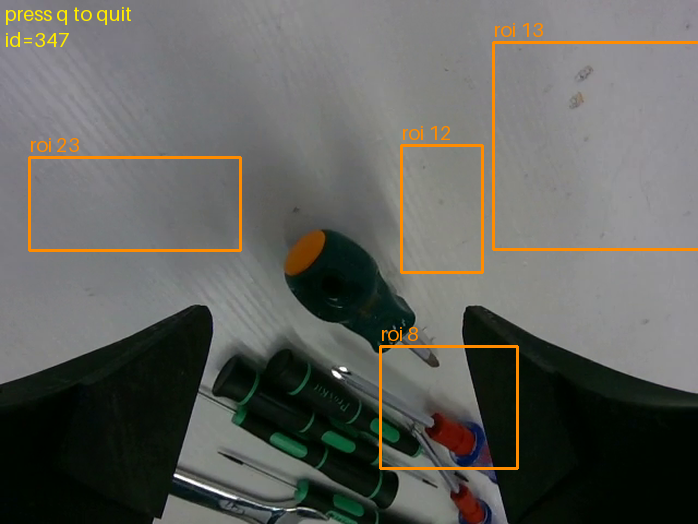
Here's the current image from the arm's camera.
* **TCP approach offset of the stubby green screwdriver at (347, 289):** 1.5 cm.
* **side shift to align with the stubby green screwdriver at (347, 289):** Right 0.4 cm.
